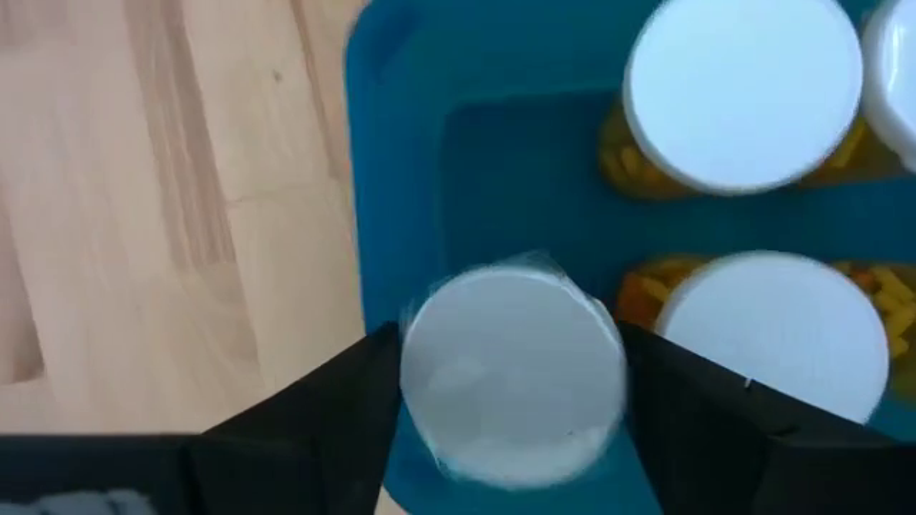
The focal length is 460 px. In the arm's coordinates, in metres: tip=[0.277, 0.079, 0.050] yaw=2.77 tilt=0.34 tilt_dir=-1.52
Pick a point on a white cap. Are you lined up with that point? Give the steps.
White cap: at (742, 80)
Spot straight below the gripper: (504, 338)
Error right in the image ≈ 0.047 m
Error up in the image ≈ 0.055 m
Image right, in the arm's axes = (cos(yaw), sin(yaw)) = (cos(2.77), sin(2.77)) = (-0.932, 0.363)
Image up, in the arm's axes = (-sin(yaw), cos(yaw)) = (-0.363, -0.932)
Move = error right × image right + error up × image up = 0.047 × (-0.932, 0.363) + 0.055 × (-0.363, -0.932) = (-0.064, -0.034) m
Target = tip + move = (0.277, 0.079) + (-0.064, -0.034) = (0.213, 0.045) m
Distance to move = √((-0.064)² + (-0.034)²) = 0.072 m
Lined up (within 0.02 m)? 0.072 ≥ 0.02, so no
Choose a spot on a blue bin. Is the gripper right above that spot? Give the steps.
Blue bin: at (484, 76)
Spot straight below the gripper: (504, 338)
Error right in the image ≈ -0.009 m
Error up in the image ≈ 0.076 m
Image right, in the arm's axes = (cos(yaw), sin(yaw)) = (cos(2.77), sin(2.77)) = (-0.932, 0.363)
Image up, in the arm's axes = (-sin(yaw), cos(yaw)) = (-0.363, -0.932)
Move = error right × image right + error up × image up = -0.009 × (-0.932, 0.363) + 0.076 × (-0.363, -0.932) = (-0.019, -0.074) m
Target = tip + move = (0.277, 0.079) + (-0.019, -0.074) = (0.258, 0.005) m
Distance to move = √((-0.019)² + (-0.074)²) = 0.076 m
Lined up (within 0.02 m)? 0.076 ≥ 0.02, so no
